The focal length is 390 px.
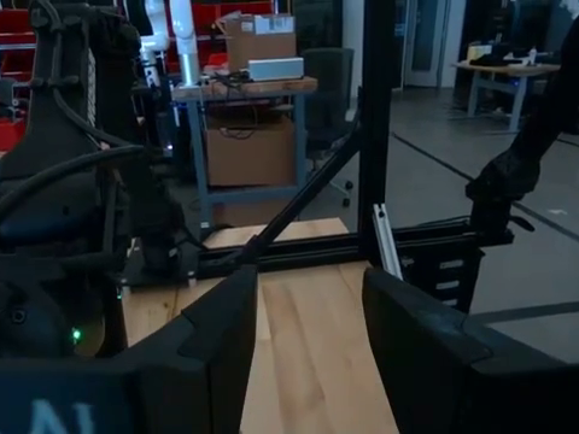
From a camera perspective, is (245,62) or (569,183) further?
(569,183)

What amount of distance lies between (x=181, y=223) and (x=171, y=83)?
65.97 inches

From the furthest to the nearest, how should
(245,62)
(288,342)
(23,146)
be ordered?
1. (245,62)
2. (288,342)
3. (23,146)

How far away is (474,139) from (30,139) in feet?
16.323

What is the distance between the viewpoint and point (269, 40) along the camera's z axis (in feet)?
7.751

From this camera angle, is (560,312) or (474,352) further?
(560,312)

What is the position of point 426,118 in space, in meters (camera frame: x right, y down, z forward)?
(1.866, -1.342, 5.368)

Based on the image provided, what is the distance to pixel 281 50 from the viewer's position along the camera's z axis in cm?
237.5

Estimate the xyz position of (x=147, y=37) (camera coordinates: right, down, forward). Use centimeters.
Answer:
(-73.8, -93.1, 201.0)

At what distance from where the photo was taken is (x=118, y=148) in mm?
238

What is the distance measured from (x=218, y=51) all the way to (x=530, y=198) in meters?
2.677

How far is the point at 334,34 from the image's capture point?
4806 mm

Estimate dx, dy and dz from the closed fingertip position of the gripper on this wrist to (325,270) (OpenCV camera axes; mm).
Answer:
(53, 73, 568)

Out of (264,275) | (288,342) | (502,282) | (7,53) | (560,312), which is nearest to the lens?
(288,342)

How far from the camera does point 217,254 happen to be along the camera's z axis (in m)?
0.699

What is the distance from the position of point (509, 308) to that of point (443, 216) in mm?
949

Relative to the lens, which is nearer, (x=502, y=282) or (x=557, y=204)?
(x=502, y=282)

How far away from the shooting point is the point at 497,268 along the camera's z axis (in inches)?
87.24

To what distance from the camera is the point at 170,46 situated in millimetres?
2110

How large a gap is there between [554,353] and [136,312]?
1.731 metres

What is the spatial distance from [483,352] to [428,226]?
2.474ft

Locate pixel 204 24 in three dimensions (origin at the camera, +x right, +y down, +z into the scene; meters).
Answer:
(-0.678, -1.530, 3.089)

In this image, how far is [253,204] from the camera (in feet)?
7.667

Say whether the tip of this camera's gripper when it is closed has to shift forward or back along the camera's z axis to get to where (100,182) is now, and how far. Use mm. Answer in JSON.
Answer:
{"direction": "forward", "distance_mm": 134}

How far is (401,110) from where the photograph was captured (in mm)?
5690

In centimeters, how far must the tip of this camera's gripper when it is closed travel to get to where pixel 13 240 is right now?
20.0

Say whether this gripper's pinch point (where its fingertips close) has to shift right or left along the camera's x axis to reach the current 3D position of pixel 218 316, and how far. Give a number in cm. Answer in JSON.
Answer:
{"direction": "left", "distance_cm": 2.1}
